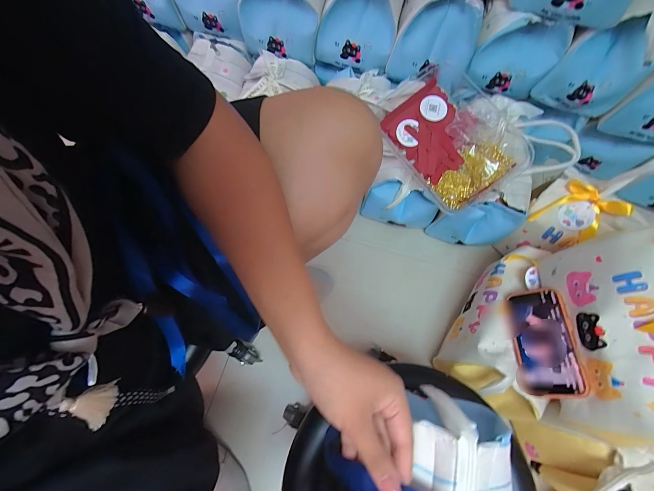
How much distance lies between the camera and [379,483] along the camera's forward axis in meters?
0.24

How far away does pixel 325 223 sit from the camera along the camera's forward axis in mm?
365

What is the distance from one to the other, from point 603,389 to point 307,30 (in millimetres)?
779

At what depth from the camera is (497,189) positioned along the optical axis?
0.57 m

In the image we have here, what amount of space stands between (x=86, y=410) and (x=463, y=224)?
2.034 feet

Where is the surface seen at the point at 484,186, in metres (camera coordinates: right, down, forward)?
(0.289, -0.108, 0.573)

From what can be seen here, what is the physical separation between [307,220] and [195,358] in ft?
0.89

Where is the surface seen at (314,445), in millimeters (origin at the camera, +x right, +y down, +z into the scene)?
(-17, 274, 428)

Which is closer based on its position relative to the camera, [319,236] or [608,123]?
[319,236]

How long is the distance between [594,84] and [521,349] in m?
0.51

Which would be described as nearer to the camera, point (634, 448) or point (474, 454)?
point (474, 454)

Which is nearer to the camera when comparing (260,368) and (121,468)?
(121,468)

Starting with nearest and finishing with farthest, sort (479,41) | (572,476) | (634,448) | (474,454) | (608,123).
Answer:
(474,454), (634,448), (572,476), (479,41), (608,123)

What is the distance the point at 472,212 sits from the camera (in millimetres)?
580

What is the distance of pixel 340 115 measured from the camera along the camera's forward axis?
0.31 meters

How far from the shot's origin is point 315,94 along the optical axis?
12.55 inches

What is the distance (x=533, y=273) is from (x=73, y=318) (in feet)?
2.00

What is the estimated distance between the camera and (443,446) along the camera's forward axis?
250 mm

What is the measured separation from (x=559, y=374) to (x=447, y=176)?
36.3 centimetres

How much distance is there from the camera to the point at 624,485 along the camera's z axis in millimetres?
413

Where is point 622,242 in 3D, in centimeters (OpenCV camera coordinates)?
(39.3, -0.4, 41.4)

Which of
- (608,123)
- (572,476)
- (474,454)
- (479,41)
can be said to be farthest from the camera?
(608,123)

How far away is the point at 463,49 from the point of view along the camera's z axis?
0.59 m
